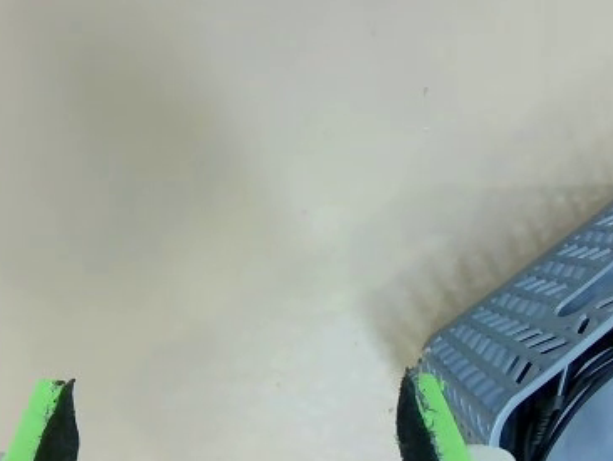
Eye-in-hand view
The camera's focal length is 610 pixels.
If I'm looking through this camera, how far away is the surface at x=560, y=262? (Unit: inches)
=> Its depth is about 12.8 inches.
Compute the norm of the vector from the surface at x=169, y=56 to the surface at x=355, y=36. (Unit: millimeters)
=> approx 104 millimeters
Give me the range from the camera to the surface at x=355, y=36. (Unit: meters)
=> 0.329 meters.
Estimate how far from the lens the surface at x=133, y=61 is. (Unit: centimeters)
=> It's about 31.3 centimeters away.
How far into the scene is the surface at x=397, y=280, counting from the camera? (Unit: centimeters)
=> Somewhere near 34.4 centimeters.
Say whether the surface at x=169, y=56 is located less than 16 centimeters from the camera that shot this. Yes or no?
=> no
